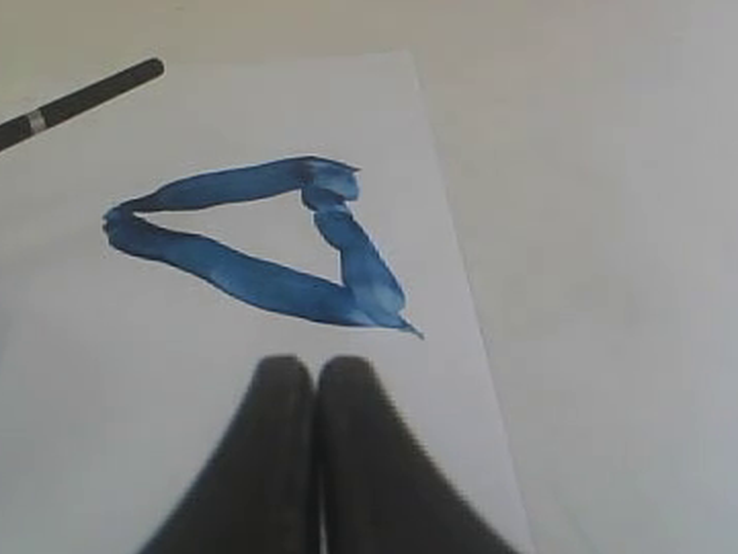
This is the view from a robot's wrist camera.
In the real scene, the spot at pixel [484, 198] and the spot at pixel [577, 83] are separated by 0.097 m, point to point.
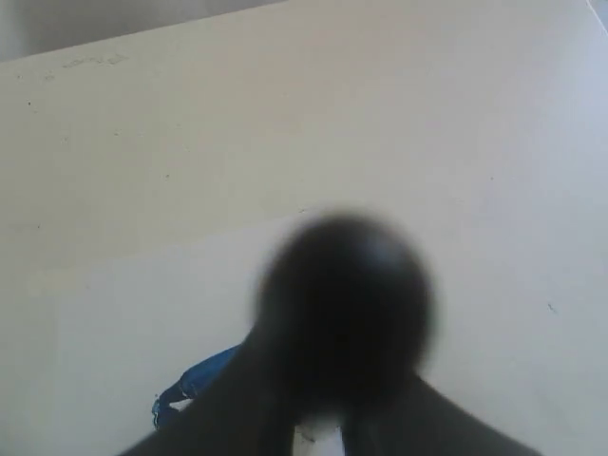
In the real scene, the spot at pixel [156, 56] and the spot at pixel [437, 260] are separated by 0.337 m, point to point.
